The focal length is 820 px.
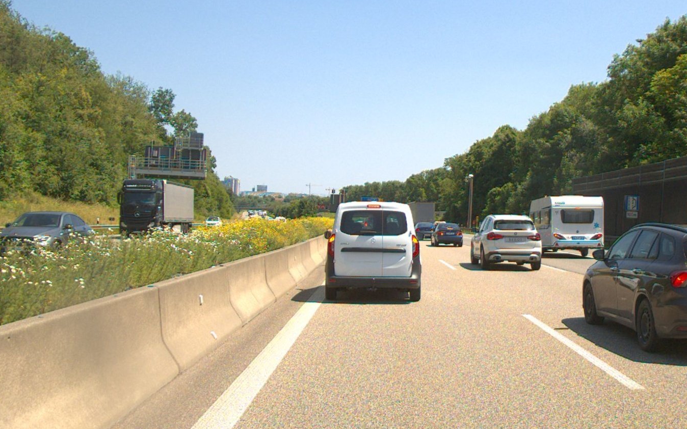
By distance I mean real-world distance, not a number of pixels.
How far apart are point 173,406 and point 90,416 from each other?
107 cm

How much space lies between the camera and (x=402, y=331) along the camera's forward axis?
11.1m

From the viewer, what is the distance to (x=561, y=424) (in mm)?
6038

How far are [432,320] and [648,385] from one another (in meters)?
5.17

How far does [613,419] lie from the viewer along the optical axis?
6180 mm

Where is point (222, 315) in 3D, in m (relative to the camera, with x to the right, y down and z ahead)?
(-1.51, 1.21, 10.54)

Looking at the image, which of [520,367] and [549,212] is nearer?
[520,367]

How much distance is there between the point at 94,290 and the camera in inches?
295

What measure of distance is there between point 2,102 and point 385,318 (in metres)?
61.9

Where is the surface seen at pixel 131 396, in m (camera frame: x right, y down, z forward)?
(-1.62, 1.33, 6.44)

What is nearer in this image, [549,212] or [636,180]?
[549,212]

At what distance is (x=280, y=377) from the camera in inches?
311

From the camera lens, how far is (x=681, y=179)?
41.1 meters

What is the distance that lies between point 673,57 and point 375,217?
163ft

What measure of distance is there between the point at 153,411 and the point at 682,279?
5.75 m

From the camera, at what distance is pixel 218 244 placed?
49.1 ft

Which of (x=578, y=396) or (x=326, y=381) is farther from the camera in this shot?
(x=326, y=381)

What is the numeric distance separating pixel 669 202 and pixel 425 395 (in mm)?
39186

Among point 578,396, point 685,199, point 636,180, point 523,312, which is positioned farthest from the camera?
point 636,180

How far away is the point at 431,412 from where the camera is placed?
649cm

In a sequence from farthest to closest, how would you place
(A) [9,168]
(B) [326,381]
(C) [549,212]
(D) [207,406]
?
(A) [9,168], (C) [549,212], (B) [326,381], (D) [207,406]

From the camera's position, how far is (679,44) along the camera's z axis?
57332 mm

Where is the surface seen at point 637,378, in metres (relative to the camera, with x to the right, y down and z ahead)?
(2.90, 1.55, 7.94)
